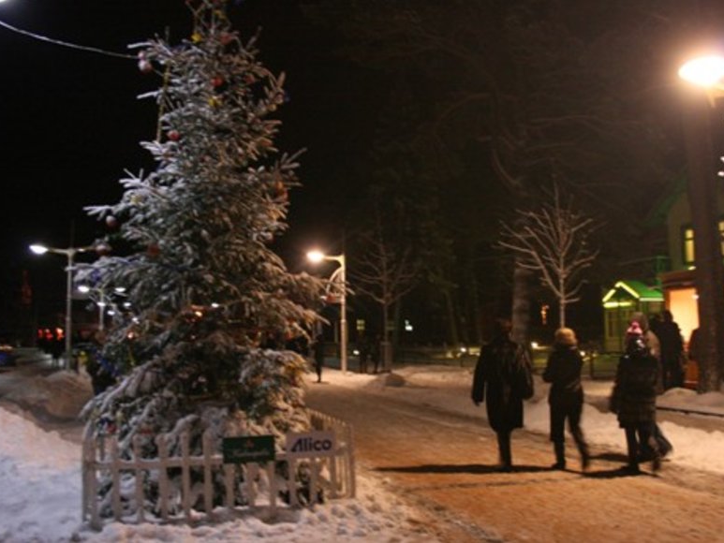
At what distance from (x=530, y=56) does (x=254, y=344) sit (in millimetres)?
14731

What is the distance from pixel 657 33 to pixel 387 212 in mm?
30244

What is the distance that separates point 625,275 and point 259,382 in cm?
3916

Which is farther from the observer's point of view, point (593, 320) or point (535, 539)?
point (593, 320)

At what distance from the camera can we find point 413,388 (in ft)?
88.9

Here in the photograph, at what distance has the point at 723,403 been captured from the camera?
1873 centimetres

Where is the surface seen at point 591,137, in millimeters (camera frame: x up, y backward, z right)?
(3608, -23183, 6159)

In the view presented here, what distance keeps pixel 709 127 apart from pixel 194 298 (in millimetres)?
16213

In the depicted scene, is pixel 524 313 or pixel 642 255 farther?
pixel 642 255

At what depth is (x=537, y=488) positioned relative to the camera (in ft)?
31.8

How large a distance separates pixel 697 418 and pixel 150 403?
1263 cm

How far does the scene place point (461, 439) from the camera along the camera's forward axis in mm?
14156

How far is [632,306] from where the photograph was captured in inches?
1828

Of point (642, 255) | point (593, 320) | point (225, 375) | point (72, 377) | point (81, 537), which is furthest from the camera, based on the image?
point (593, 320)

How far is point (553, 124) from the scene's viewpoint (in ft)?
75.3

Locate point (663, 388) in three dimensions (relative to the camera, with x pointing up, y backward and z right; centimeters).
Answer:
(-292, -2155, 754)

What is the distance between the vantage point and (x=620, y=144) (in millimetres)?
23099

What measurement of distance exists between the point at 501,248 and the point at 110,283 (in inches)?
1603

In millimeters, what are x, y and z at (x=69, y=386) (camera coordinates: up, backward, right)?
(-3525, -26976, -8973)

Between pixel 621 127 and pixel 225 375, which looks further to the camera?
pixel 621 127

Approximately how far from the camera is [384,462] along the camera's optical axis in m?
12.0

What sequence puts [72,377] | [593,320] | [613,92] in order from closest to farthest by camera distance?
[613,92]
[72,377]
[593,320]

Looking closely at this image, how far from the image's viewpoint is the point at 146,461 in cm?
783
